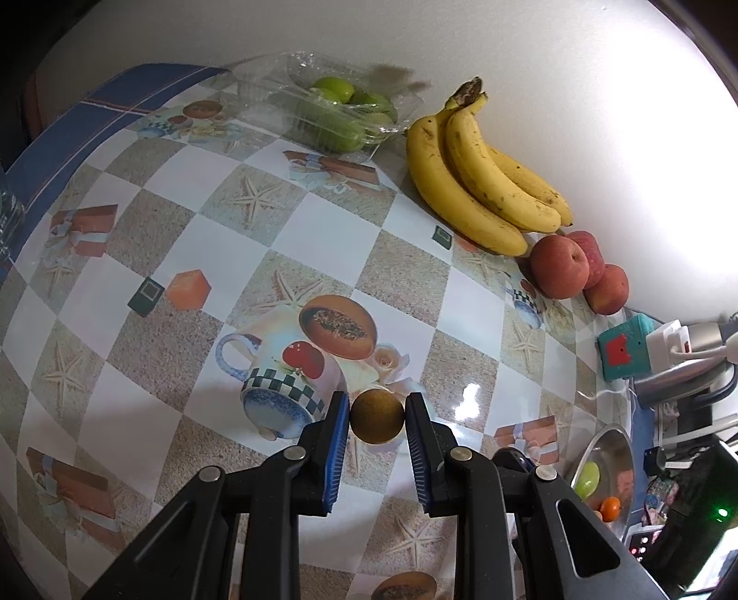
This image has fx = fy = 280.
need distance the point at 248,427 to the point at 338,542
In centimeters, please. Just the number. 9.1
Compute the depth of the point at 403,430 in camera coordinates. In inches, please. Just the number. 6.9
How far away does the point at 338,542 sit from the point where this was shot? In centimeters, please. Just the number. 13.7
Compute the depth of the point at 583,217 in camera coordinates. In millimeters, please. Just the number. 310
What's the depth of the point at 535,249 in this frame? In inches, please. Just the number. 10.8
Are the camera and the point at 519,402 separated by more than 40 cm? No.
